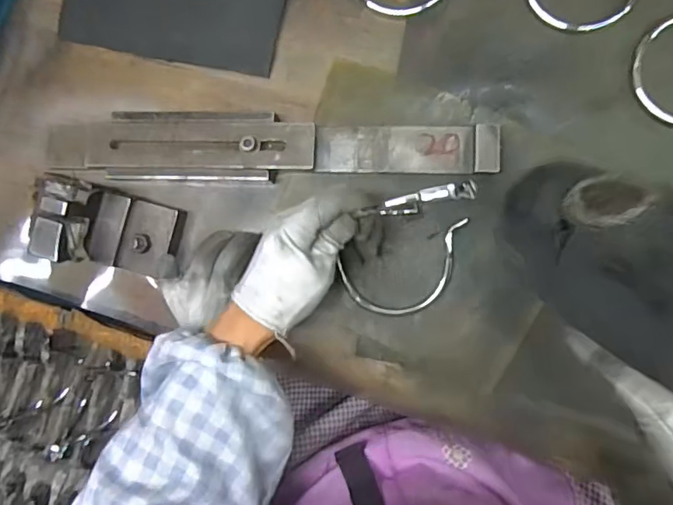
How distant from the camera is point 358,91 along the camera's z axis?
0.45 metres

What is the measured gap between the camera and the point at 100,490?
1.097ft

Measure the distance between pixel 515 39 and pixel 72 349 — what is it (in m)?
0.64

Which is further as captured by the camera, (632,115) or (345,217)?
(632,115)

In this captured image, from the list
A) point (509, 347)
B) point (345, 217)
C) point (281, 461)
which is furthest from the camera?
point (509, 347)

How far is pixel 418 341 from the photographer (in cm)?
43.9

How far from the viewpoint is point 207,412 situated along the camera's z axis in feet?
1.16

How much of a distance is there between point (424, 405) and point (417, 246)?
136 millimetres

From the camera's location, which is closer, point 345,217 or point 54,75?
point 345,217

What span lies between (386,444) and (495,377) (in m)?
0.11

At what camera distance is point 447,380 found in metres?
0.44

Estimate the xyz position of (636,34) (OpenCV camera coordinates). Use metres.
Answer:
(0.244, -0.178, 0.410)

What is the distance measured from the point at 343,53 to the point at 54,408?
57.2 centimetres

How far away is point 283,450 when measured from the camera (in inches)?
15.03

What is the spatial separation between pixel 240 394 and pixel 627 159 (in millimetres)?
344

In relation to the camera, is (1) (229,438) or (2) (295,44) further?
(2) (295,44)

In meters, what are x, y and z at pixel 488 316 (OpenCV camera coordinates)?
(0.125, 0.051, 0.430)

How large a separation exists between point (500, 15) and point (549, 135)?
0.11m

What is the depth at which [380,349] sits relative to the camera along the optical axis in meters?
0.44

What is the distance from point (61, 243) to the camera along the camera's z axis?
15.96 inches

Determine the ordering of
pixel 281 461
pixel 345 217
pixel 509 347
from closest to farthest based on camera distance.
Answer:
pixel 345 217 → pixel 281 461 → pixel 509 347

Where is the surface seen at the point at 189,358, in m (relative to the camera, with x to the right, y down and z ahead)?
(-0.095, 0.068, 0.341)

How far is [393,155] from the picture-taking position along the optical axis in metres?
0.43
